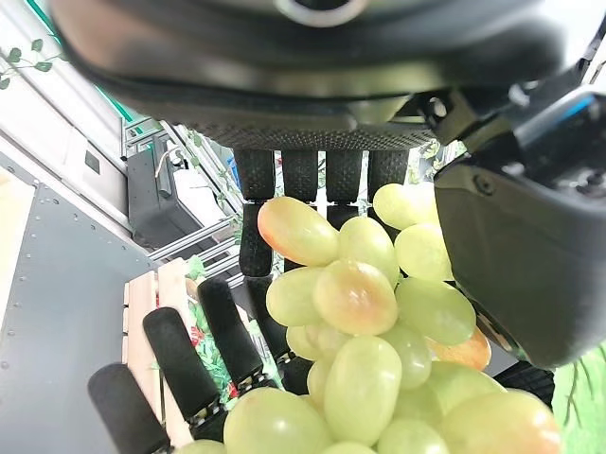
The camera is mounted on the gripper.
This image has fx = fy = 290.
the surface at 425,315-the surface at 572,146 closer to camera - the surface at 572,146
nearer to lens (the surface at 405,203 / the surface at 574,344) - the surface at 574,344
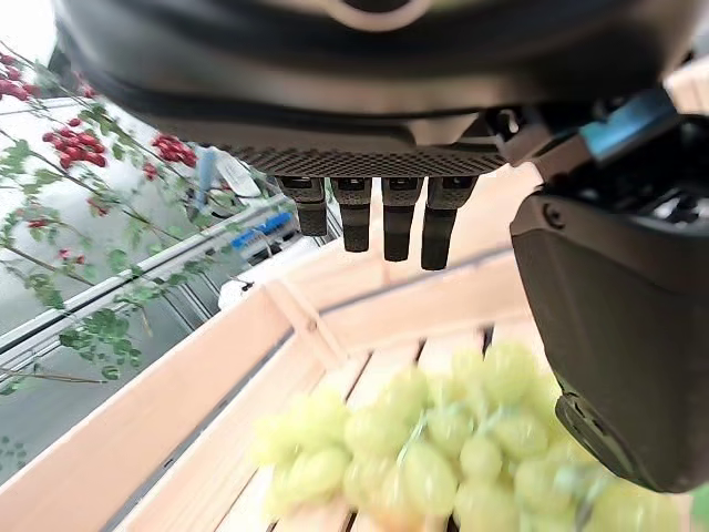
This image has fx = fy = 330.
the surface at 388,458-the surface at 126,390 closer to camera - the surface at 388,458
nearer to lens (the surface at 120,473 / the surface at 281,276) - the surface at 120,473
